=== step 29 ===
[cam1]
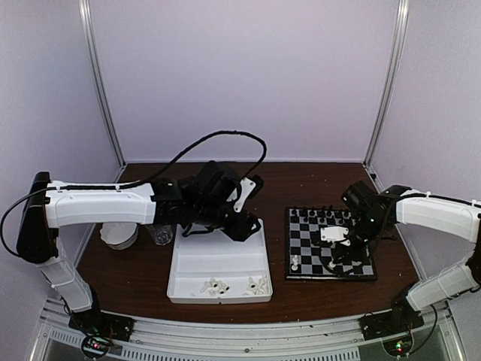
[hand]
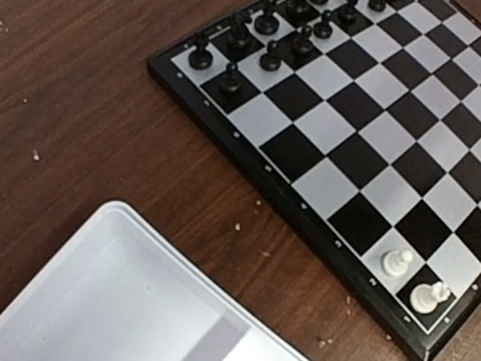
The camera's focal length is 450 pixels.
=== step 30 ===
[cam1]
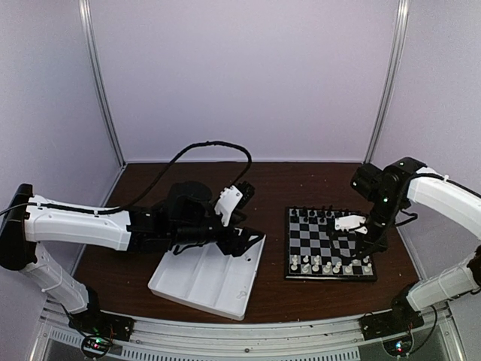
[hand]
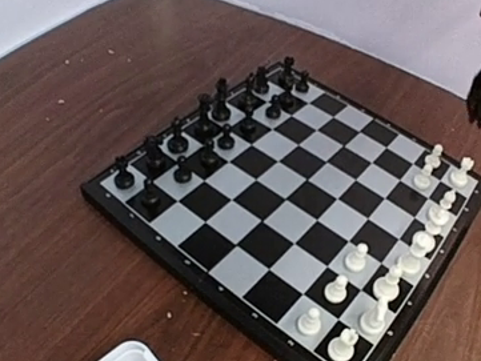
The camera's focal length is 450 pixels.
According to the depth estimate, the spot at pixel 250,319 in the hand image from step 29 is 8.7 in from the camera.
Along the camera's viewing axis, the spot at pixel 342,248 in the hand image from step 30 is 13.5 in out.
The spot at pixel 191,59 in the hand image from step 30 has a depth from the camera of 21.5 in.
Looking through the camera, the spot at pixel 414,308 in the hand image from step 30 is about 12.2 in away.
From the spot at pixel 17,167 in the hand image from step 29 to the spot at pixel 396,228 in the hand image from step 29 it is 10.3 in.
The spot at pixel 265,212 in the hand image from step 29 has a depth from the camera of 11.4 in.
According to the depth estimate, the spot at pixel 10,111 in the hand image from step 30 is 18.3 in from the camera.
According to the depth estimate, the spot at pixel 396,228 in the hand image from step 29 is 10.7 in from the camera.
